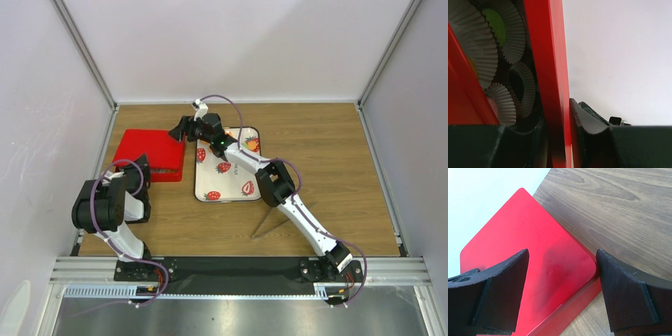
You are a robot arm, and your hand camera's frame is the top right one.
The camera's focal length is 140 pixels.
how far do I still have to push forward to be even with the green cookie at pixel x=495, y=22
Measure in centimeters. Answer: 8.9
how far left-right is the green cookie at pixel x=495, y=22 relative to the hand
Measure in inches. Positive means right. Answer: -3.2
